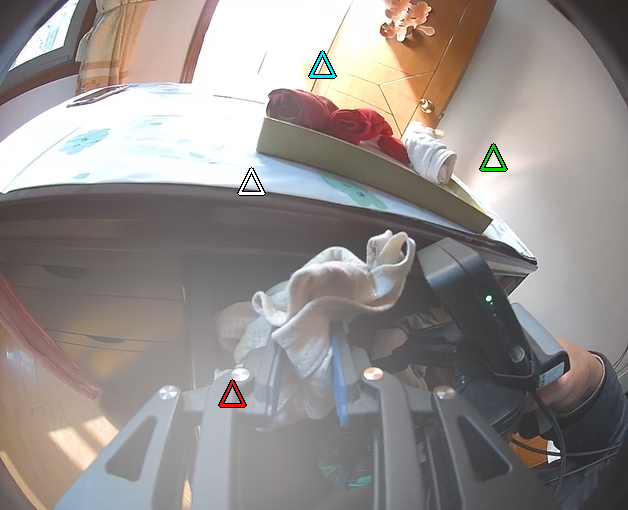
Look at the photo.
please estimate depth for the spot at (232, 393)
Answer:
63 millimeters.
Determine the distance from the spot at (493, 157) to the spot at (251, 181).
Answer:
1153 millimeters.
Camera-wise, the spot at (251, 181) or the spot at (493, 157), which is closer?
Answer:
The spot at (251, 181).
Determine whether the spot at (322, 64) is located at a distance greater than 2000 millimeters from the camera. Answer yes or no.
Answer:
No.
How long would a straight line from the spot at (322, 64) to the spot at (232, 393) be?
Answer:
1579 millimeters.
